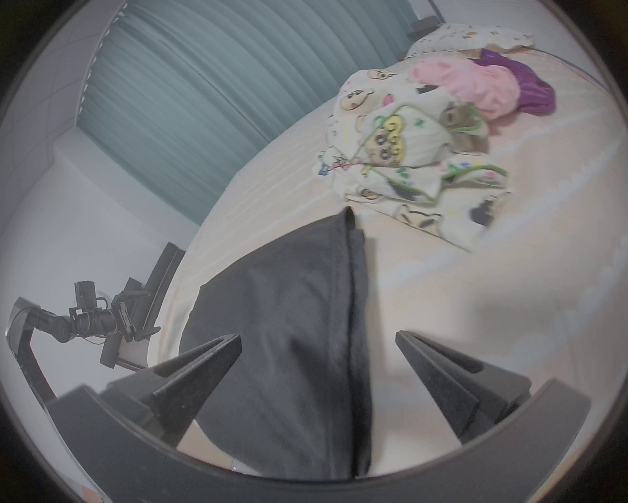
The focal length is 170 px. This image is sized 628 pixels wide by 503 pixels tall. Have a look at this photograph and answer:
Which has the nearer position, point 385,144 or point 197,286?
point 385,144

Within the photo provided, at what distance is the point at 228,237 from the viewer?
0.404 metres

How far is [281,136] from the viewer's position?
3.102 ft

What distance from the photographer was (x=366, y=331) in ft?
0.347

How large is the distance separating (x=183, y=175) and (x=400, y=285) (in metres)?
2.304

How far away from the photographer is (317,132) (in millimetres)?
468

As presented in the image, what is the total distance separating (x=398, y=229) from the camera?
135 millimetres

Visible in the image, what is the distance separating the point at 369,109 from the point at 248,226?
30.9cm

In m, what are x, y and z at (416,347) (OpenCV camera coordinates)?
(0.050, 0.046, 0.068)

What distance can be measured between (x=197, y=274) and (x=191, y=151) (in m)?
1.708

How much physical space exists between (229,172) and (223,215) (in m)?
1.323

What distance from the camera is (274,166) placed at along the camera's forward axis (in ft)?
1.693

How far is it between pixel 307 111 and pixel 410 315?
5.294ft

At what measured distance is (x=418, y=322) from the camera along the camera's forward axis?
0.090 metres

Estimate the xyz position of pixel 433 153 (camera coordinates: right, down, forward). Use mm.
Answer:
(92, -76, 102)

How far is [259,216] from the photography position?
342mm

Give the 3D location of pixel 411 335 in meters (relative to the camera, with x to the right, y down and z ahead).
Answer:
(0.055, 0.047, 0.081)

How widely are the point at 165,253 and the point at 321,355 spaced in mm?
2432

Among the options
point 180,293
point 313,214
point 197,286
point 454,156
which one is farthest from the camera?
point 180,293

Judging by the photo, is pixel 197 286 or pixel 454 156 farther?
pixel 197 286

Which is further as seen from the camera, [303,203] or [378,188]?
[303,203]

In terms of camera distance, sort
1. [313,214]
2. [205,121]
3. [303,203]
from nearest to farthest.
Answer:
[313,214], [303,203], [205,121]

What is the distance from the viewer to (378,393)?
79mm
